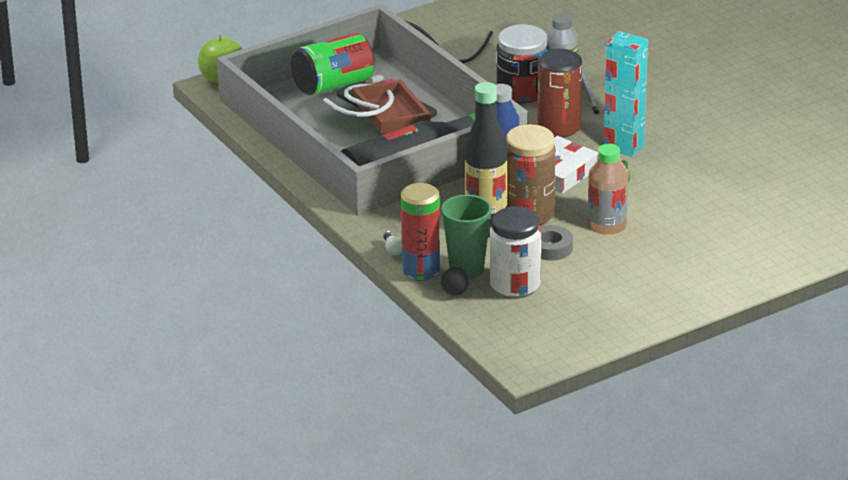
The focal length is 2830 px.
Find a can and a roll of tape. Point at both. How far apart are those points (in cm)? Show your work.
Can: at (560, 92), depth ≈ 422.6 cm
Roll of tape: at (559, 244), depth ≈ 399.9 cm
Offset across the image ≈ 22.7 cm
Depth offset = 422.6 - 399.9 = 22.7 cm
Distance = √(offset across the image² + depth offset²) = √(22.7² + 22.7²) = 32.1 cm
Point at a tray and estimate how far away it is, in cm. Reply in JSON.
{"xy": [398, 110], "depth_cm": 425.5}
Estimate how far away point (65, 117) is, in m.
6.118
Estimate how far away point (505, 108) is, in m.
4.079
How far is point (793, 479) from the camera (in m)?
5.046
